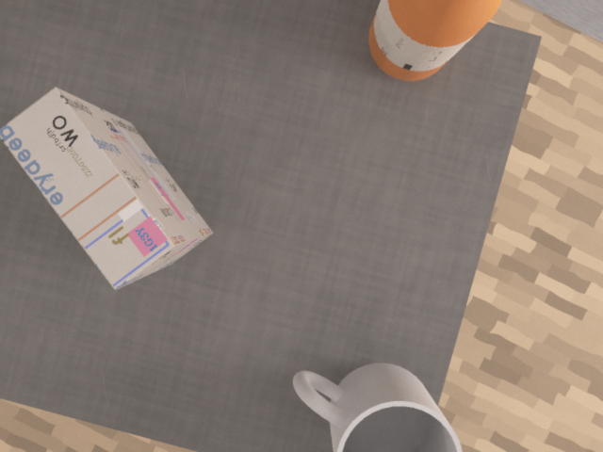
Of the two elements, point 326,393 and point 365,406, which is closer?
point 365,406

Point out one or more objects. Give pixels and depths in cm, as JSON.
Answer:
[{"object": "box", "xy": [105, 185], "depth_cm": 37.1}]

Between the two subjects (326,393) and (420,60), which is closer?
(420,60)

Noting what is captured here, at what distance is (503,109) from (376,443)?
0.845 ft

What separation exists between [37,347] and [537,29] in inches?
16.85

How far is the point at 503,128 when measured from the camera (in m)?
0.537

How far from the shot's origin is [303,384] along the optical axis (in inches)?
18.35

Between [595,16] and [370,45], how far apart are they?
1.084 m

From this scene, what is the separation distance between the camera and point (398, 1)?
1.297ft

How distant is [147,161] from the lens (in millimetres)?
482

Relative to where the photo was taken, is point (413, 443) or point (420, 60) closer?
point (420, 60)

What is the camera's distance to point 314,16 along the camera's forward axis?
534 mm

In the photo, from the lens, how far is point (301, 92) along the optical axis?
21.10 inches

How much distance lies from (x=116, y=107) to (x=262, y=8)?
0.417 ft

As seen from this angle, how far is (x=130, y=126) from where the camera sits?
52.0 centimetres

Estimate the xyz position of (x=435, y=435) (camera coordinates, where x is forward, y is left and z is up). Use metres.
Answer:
(0.510, -0.092, -0.143)

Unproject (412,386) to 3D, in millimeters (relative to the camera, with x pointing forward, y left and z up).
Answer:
(483, -72, -104)

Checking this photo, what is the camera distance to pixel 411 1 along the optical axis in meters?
0.385
